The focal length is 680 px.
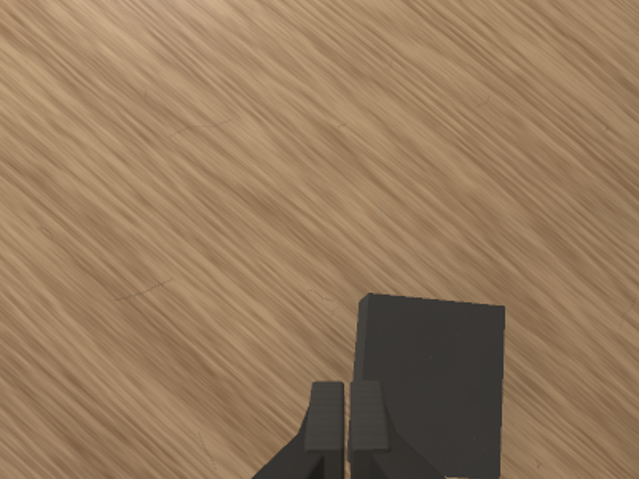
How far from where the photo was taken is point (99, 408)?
0.936ft

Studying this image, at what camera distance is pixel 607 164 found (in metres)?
0.32

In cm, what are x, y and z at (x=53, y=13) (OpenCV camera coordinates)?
(-12.2, -10.4, 31.6)

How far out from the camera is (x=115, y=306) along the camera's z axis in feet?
0.96

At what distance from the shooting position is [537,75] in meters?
0.33

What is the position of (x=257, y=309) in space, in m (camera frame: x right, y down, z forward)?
(-0.027, 0.030, 0.297)

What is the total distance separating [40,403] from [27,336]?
0.091ft

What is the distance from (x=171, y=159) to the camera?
0.31 m

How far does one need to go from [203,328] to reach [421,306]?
3.71 inches

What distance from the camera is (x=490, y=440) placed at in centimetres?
26.1

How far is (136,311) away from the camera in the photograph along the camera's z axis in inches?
11.56

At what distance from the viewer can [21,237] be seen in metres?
0.30
